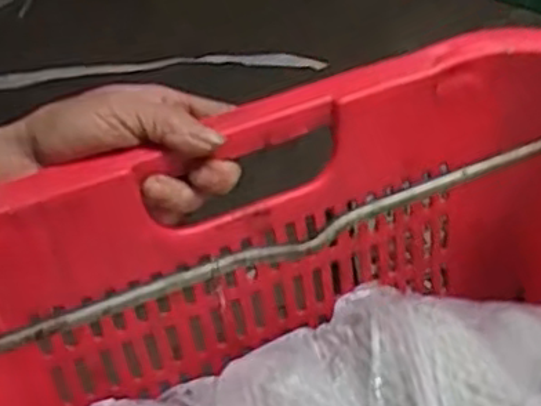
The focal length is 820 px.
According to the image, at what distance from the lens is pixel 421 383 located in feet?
1.423

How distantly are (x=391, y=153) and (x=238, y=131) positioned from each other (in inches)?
3.81

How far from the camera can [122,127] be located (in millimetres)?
416

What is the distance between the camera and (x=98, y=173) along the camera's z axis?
0.417 m

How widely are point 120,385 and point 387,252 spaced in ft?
0.595

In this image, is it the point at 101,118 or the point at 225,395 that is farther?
the point at 225,395

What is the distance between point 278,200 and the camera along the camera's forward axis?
464 mm

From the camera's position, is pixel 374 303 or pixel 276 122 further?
pixel 374 303

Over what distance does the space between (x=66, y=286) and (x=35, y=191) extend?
5.3 centimetres

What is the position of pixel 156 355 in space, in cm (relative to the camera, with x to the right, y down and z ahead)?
(-6.6, 9.0, 49.1)

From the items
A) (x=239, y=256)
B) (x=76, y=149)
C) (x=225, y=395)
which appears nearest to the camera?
(x=239, y=256)

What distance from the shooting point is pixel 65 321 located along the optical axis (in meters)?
0.360

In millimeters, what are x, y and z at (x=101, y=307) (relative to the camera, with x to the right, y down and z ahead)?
(-73, 45, 365)

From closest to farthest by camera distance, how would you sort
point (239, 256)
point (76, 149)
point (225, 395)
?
point (239, 256) < point (76, 149) < point (225, 395)

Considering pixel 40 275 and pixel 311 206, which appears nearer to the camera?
pixel 40 275

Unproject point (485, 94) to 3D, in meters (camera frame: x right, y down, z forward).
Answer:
(0.127, -0.064, 0.479)

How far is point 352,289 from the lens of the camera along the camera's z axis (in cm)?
52.2

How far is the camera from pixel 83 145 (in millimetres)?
419

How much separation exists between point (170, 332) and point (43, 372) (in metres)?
0.072

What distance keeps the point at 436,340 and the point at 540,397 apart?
0.065 meters

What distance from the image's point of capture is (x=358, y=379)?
0.472m

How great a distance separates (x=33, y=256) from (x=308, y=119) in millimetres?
161

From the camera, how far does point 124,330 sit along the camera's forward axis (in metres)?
0.467
